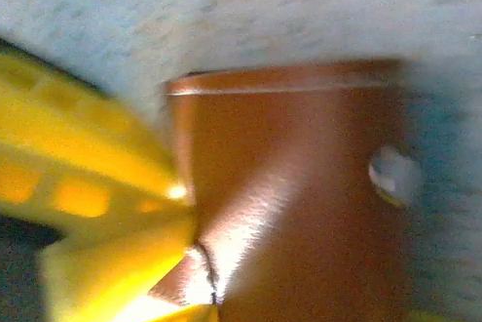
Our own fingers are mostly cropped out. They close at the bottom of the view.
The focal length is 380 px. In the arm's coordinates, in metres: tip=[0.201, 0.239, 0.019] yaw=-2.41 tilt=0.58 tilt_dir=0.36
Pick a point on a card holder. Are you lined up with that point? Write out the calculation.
Card holder: at (297, 195)
Where the gripper would land: (294, 321)
Gap right in the picture ≈ 0.003 m
Gap up in the picture ≈ 0.033 m
Picture right, in the arm's axes = (cos(yaw), sin(yaw)) = (cos(-2.41), sin(-2.41)) = (-0.744, -0.668)
Picture up, in the arm's axes = (-sin(yaw), cos(yaw)) = (0.668, -0.744)
Move = gap right · picture right + gap up · picture up = 0.003 · (-0.744, -0.668) + 0.033 · (0.668, -0.744) = (0.020, -0.027) m
Target = tip + move = (0.201, 0.239) + (0.020, -0.027) = (0.221, 0.212) m
Length of the move = √(0.020² + (-0.027)²) = 0.034 m
Lined up (within 0.02 m)? 0.034 ≥ 0.02, so no
